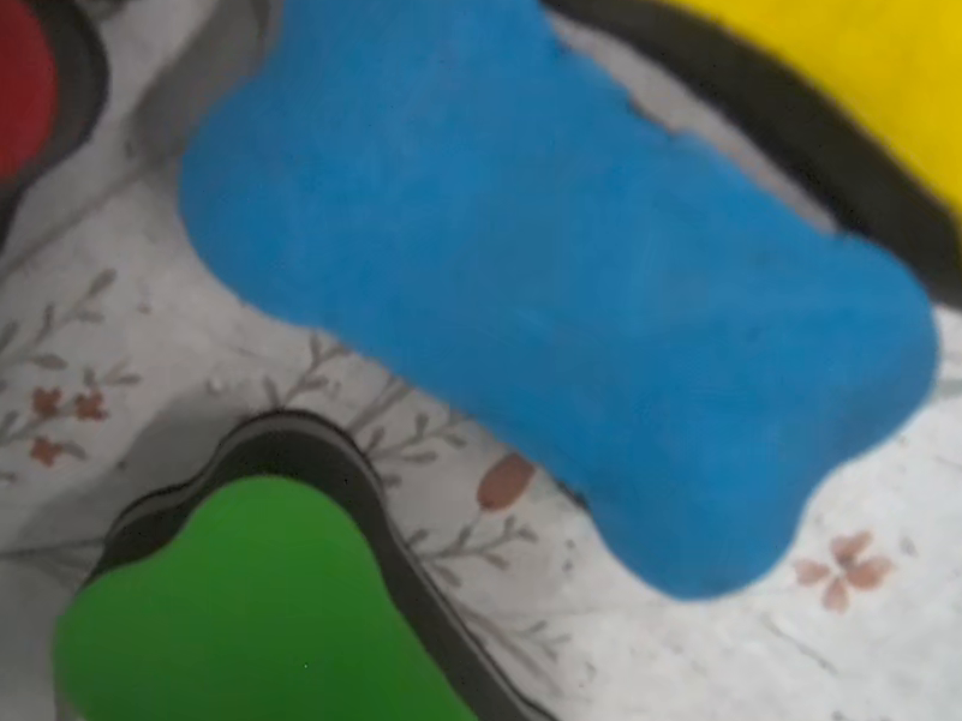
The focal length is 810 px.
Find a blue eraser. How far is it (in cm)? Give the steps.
Position in the image: (438, 198)
Edges: (279, 40), (817, 484)
Size in the image = sqrt((817 - 279)^2 + (484 - 40)^2) = 698 px
Physical size ≈ 6.5 cm
Depth = focal length * physical size / size in the image = 810 * 6.5 / 698 = 7.5 cm
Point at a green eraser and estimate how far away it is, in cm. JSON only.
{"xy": [270, 658], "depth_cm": 8.6}
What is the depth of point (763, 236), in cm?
7.3
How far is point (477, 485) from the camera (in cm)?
10.3
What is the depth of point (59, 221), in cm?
9.6
